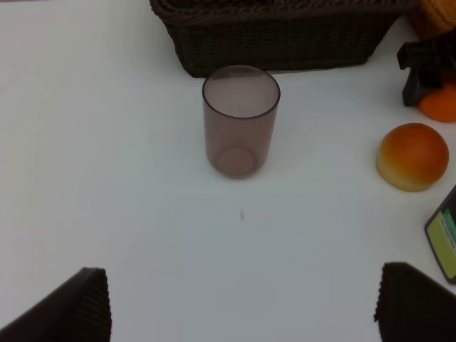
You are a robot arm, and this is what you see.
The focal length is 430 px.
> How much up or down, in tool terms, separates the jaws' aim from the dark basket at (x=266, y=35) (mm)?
up by 29 millimeters
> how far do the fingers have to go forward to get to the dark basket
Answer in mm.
393 millimeters
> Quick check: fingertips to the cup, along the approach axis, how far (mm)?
293 millimeters
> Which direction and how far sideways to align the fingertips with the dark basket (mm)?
right by 37 millimeters
